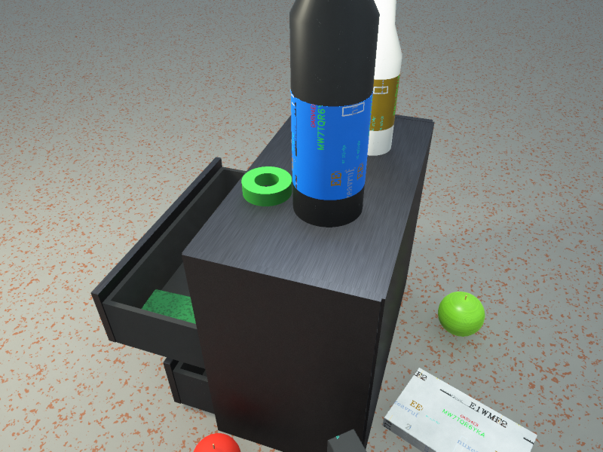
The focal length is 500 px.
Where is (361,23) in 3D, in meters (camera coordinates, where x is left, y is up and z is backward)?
(-0.055, 0.185, -0.453)

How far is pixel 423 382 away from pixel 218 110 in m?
1.20

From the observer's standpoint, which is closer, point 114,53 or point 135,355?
point 135,355

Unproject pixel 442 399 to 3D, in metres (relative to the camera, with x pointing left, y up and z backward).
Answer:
(-0.227, -0.281, -0.801)

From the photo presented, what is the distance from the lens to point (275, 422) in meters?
0.71

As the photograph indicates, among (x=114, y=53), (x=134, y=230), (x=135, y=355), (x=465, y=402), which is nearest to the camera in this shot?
(x=465, y=402)

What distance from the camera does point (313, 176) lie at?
0.55 m

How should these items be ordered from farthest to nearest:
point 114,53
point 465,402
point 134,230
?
1. point 114,53
2. point 134,230
3. point 465,402

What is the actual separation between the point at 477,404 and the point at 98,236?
0.89 metres

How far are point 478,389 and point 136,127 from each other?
1277mm

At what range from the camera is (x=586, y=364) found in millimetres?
882

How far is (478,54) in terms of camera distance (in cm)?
211.2

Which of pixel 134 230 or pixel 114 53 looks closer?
pixel 134 230

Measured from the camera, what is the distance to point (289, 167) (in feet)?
2.29

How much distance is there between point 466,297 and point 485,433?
0.23m

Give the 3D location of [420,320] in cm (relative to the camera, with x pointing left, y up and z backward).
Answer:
(-23.2, -18.4, -96.3)

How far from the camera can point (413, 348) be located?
2.990 feet

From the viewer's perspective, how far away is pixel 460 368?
877mm

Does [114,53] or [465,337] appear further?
[114,53]

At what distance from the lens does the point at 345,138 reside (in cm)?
52.2

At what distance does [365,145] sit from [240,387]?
37.5 centimetres

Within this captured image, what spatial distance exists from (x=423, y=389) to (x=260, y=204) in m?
0.43

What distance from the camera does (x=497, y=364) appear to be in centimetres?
88.3
